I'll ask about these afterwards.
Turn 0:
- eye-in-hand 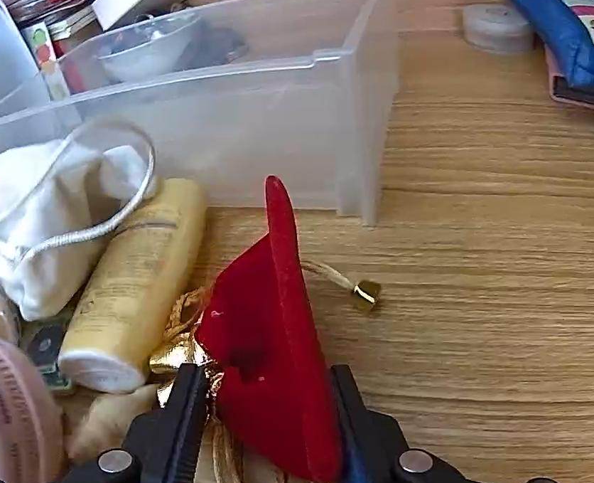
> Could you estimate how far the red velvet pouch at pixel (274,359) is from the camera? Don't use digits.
five inches
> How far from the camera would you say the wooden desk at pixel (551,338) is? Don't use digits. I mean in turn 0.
five inches
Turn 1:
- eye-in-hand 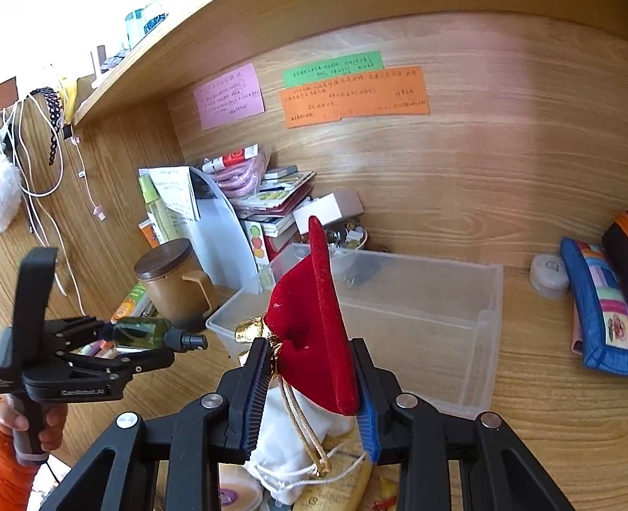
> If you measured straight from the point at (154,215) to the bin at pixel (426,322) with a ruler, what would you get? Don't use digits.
sixteen inches
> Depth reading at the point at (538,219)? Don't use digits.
eleven inches
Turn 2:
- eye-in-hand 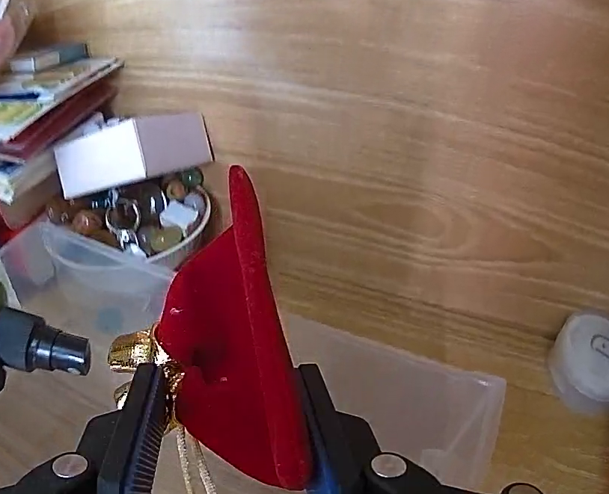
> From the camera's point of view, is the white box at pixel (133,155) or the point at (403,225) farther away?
the point at (403,225)
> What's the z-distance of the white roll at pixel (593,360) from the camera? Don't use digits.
nine inches
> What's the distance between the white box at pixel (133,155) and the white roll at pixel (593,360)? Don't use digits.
twelve inches
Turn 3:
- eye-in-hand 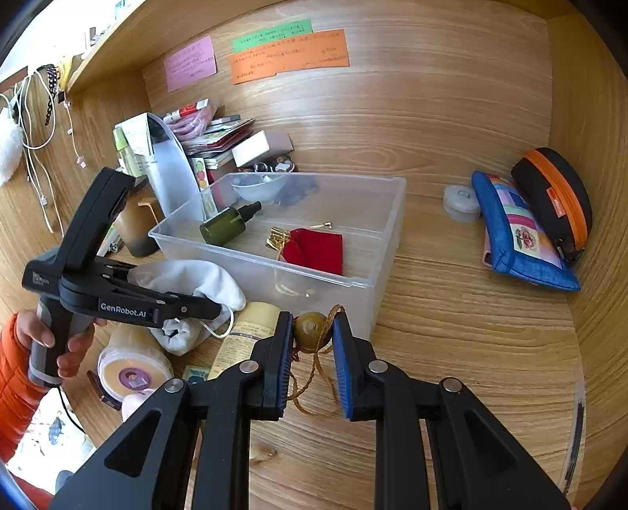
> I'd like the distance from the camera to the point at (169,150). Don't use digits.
thirteen inches
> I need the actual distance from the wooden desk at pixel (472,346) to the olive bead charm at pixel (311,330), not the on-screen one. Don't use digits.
six inches
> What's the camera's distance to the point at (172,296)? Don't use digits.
seven inches
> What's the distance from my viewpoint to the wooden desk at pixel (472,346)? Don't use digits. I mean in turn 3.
seven inches
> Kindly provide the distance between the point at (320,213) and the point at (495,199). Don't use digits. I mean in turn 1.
nine inches
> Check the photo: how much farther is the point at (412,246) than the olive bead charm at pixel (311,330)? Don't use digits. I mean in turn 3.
seven inches
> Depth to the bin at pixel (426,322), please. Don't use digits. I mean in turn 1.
twelve inches
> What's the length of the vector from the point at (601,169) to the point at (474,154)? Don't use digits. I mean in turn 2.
three inches
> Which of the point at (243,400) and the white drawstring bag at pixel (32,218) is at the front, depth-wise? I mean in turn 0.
the point at (243,400)
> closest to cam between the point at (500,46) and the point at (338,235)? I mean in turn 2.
the point at (500,46)
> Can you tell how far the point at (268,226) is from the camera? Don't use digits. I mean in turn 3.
fourteen inches
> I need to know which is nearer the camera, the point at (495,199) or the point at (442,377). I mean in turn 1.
the point at (442,377)
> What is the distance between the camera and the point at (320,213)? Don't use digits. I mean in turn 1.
fifteen inches
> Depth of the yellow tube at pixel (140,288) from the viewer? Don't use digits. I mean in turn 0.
six inches
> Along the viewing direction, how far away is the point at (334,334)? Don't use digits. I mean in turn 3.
four inches
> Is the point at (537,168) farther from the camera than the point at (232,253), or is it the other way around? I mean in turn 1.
the point at (232,253)
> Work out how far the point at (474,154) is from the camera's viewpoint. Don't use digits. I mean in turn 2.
ten inches
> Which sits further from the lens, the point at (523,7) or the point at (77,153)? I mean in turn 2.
the point at (77,153)
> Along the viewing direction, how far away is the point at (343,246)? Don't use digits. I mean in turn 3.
eleven inches
